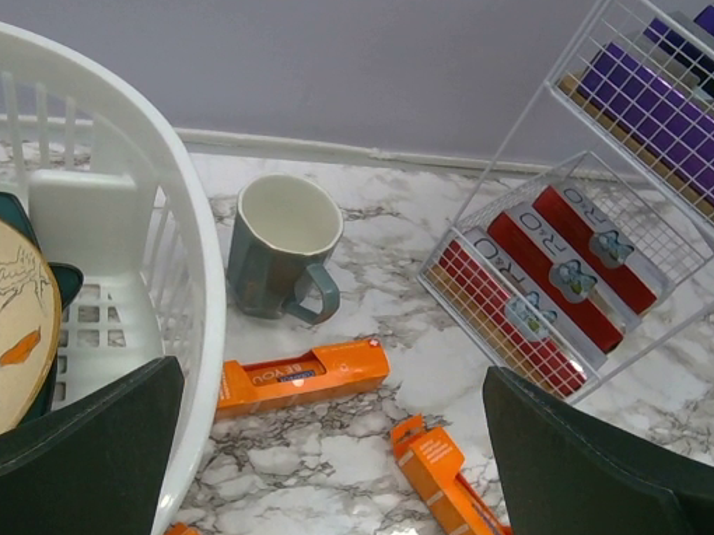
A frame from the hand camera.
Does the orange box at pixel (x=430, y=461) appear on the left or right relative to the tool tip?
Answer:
right
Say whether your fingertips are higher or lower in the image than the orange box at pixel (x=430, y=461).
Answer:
higher
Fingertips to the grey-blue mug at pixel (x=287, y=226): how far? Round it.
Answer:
31 cm
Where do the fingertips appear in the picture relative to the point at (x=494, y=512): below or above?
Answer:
above
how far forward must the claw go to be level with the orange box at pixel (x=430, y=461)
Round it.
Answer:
10 cm
